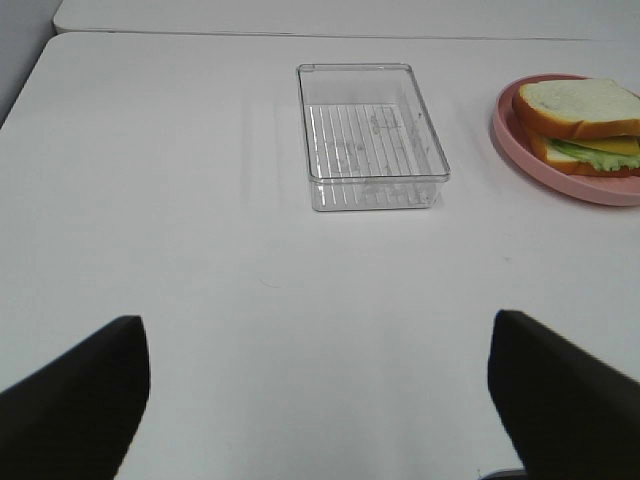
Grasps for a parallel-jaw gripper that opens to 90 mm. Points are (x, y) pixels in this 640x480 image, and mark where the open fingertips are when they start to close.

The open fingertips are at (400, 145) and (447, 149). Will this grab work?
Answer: Yes

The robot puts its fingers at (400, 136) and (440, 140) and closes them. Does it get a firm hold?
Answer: Yes

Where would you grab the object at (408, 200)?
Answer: [[292, 145], [316, 145]]

